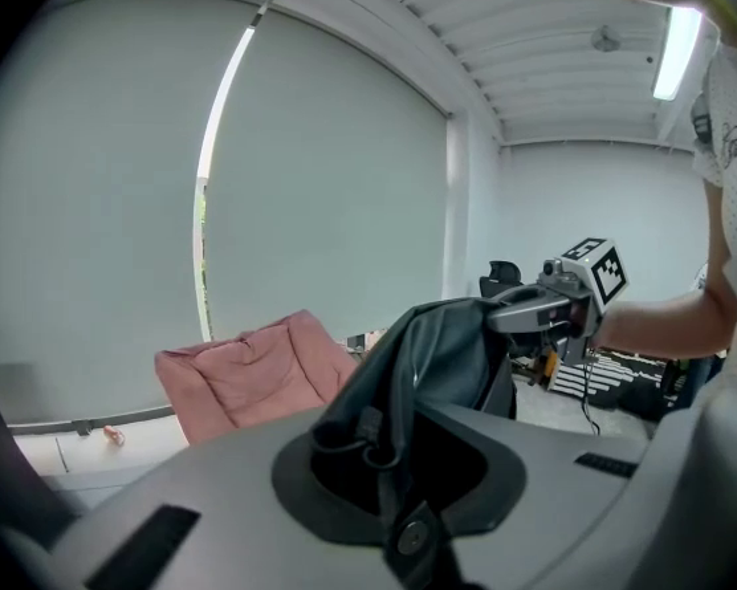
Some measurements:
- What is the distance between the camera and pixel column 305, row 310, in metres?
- 0.93 m
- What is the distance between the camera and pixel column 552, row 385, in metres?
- 1.35 m
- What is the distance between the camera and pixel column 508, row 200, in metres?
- 2.10 m
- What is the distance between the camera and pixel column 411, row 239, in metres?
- 1.48 m
